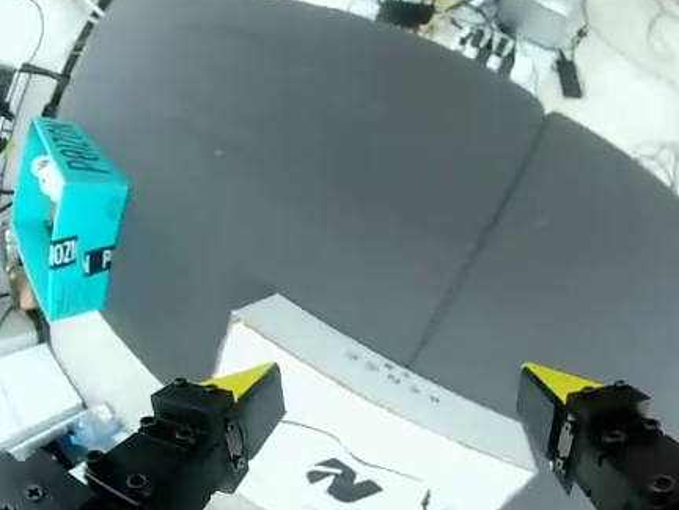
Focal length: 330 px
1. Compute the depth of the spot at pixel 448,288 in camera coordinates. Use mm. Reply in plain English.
Its depth is about 370 millimetres.
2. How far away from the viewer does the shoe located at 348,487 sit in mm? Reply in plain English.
I'd estimate 366 millimetres.
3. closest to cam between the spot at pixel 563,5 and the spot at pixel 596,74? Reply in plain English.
the spot at pixel 563,5
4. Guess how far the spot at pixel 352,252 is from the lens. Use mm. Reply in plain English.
Around 403 millimetres.
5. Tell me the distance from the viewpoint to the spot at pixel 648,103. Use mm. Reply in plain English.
765 millimetres.
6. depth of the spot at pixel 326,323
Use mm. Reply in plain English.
422 millimetres from the camera.
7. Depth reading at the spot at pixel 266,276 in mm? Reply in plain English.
The depth is 445 millimetres.
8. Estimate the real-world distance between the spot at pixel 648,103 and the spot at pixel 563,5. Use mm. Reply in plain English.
Around 600 millimetres, point to point.
